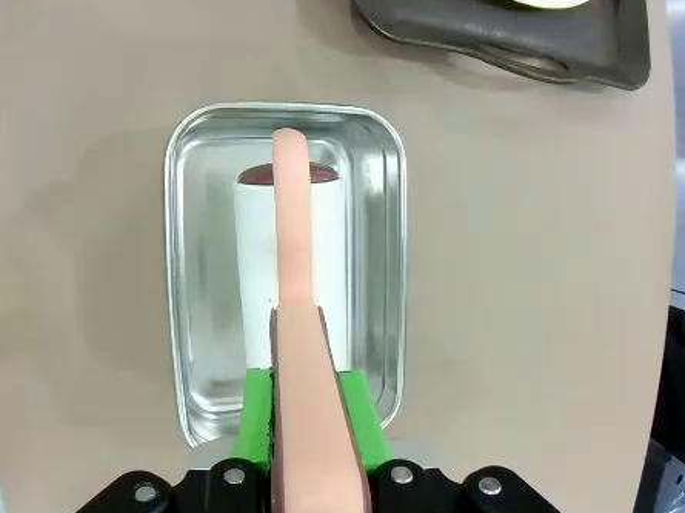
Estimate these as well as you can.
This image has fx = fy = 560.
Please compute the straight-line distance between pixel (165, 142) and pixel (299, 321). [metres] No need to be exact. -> 0.18 metres
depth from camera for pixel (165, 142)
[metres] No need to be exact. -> 0.30 metres
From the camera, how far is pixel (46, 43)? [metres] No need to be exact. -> 0.27 metres
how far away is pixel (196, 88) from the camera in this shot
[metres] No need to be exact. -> 0.30 metres
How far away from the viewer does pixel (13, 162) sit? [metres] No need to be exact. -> 0.27 metres
